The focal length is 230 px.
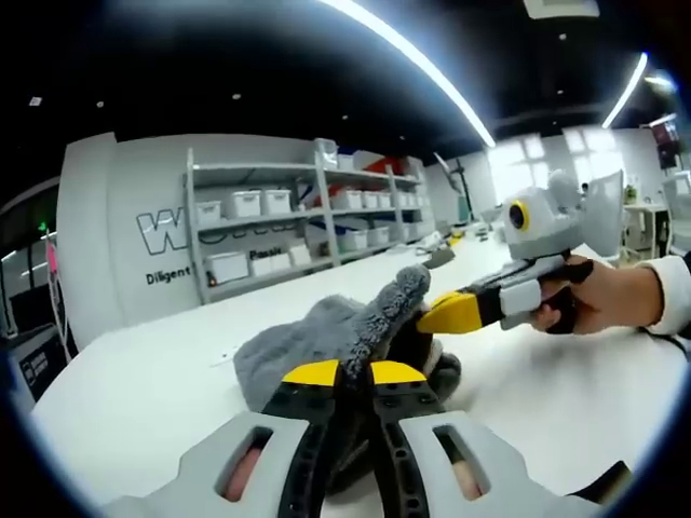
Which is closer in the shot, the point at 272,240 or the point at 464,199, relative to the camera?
the point at 464,199

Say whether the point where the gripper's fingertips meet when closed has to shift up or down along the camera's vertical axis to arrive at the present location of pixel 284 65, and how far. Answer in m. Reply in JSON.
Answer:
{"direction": "up", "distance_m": 2.015}

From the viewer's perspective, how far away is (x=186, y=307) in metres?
1.955

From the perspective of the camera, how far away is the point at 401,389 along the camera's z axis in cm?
8.5

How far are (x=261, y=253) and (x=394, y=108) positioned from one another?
290.2 centimetres

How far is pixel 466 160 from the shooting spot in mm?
5315

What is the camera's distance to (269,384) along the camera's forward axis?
156 mm

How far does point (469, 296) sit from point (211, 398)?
286mm

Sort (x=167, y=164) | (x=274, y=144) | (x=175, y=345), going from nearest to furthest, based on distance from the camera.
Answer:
1. (x=175, y=345)
2. (x=167, y=164)
3. (x=274, y=144)

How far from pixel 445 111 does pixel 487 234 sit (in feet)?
10.496

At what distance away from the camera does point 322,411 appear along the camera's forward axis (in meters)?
0.074

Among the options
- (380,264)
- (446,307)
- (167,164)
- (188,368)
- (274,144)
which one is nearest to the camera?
(446,307)

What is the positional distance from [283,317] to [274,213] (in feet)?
6.080

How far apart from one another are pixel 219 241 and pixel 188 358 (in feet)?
7.708

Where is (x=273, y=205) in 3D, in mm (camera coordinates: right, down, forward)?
(-751, -515, 2137)

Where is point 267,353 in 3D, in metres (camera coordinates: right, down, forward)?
(-0.078, 0.091, 0.195)

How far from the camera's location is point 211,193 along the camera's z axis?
2209 mm

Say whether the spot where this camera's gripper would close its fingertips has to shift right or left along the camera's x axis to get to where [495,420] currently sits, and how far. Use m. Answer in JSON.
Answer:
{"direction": "right", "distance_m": 0.109}

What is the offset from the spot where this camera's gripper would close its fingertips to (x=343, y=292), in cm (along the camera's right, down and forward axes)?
(-1.4, 4.6, 50.1)

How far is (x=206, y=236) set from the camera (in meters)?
2.181

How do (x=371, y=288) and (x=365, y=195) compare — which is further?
(x=365, y=195)

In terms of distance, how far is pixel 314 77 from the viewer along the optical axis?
1977 mm

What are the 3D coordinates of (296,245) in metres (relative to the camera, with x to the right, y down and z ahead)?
(-0.687, -0.158, 2.894)

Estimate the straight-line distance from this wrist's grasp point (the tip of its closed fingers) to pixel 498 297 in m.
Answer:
0.119

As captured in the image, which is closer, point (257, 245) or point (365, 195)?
point (257, 245)

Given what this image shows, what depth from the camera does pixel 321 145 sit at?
2706mm

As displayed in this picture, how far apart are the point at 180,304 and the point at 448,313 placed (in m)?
2.604
